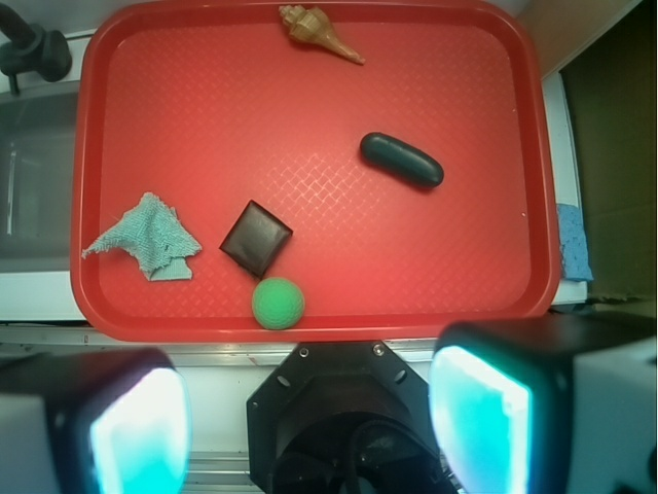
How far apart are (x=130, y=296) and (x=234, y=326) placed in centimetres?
9.6

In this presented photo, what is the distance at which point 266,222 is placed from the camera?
0.263 m

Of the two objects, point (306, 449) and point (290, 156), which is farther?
point (290, 156)

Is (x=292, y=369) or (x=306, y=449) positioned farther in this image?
(x=292, y=369)

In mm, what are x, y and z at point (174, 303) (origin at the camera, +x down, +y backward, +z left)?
(43, -282, 116)

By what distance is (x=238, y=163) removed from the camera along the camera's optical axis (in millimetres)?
292

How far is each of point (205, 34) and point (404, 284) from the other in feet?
0.947

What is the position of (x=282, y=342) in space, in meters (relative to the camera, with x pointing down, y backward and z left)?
(0.074, -0.280, 0.025)

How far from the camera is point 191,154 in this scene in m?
0.292

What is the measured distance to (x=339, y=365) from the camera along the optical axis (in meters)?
0.267

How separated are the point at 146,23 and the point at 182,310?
0.875ft

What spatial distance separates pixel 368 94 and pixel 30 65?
30.6 centimetres

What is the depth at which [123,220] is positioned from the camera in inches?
9.82

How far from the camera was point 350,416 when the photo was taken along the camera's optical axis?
19.4cm

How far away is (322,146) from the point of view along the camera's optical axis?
293mm

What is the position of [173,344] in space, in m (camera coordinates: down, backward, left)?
(0.077, -0.280, 0.117)

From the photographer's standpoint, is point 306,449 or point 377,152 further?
point 377,152

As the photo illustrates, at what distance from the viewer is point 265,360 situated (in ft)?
0.922

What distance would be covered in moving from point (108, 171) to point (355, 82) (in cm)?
23.2

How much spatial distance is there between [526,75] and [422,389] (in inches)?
11.35

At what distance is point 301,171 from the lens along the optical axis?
29.1cm
